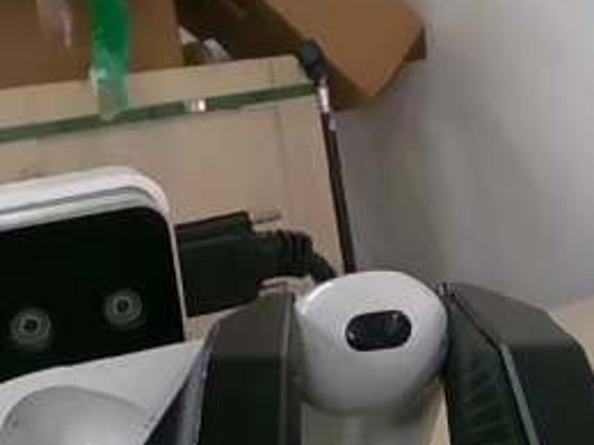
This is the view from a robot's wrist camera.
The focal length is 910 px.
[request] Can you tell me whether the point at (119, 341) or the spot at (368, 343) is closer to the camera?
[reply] The spot at (368, 343).
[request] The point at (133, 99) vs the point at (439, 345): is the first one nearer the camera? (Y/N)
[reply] N.
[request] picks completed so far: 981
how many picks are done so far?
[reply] 981 picks are done so far.
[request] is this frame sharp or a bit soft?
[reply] It's a bit soft, with fine detail smeared, though the main shapes are still easy to make out.
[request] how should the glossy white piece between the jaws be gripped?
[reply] Grip it gently and evenly from both sides, since it's smooth and rounded and could slip or get scratched.
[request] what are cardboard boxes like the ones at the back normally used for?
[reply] They're normally used for packing, shipping or storing things.
